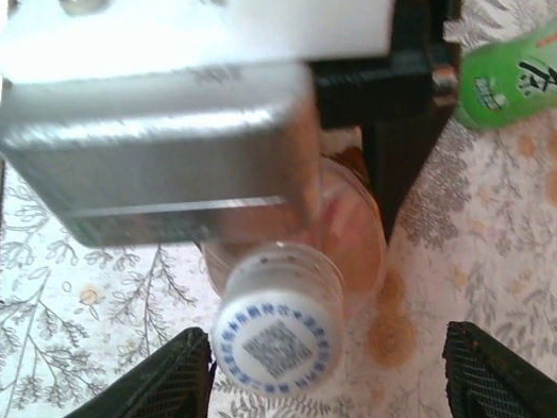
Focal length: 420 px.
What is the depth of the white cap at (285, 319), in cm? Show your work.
Real span ~ 2.7 cm
Edge pixels: (216, 319), (342, 319)
Span in the image = 342 - 216 = 126 px
Distance = focal length * real span / span in the image = 420 * 2.7 / 126 = 9.0 cm
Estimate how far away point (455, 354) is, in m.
0.09
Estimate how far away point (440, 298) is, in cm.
34.1
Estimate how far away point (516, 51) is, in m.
0.28
